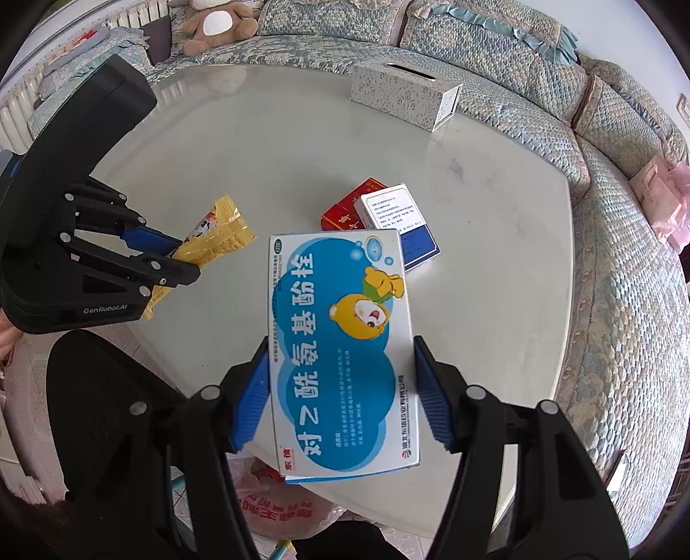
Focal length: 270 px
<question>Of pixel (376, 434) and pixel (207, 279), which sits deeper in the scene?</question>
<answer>Pixel (207, 279) is further.</answer>
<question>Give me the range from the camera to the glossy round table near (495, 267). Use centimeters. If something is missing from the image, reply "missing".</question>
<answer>Depth: 28.6 cm.</answer>
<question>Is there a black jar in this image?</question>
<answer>no</answer>
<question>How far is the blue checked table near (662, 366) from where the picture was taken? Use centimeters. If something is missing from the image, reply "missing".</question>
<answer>missing</answer>
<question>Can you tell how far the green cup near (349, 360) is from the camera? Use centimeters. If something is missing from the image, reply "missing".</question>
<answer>missing</answer>
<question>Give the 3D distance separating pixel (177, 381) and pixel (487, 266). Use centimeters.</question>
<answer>About 36.6 cm apart.</answer>
